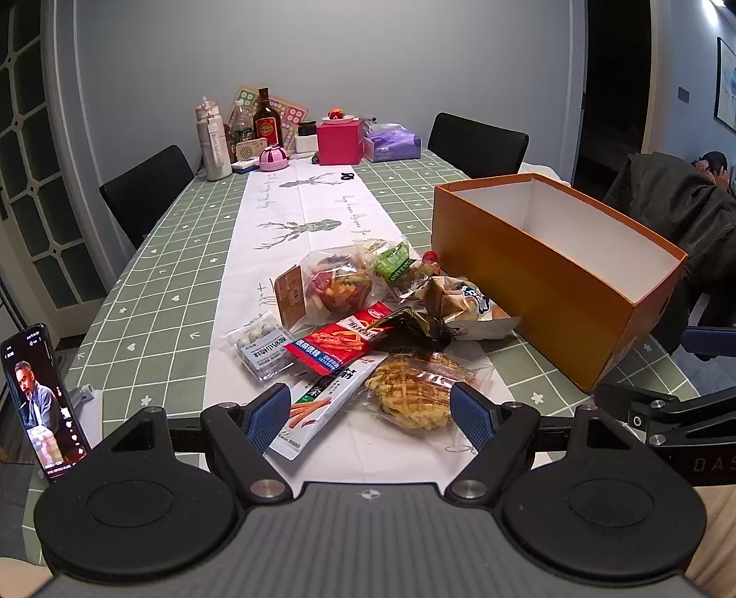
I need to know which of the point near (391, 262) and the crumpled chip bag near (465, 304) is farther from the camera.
the point near (391, 262)
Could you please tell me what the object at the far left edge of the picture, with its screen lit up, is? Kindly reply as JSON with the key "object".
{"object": "smartphone"}
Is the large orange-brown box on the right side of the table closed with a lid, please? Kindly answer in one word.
No
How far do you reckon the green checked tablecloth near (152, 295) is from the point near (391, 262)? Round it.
37 centimetres
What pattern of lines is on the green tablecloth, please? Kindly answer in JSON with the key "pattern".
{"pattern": "white grid"}
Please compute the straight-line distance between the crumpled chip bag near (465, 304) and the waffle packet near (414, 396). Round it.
11 centimetres
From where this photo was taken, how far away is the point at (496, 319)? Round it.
33 centimetres
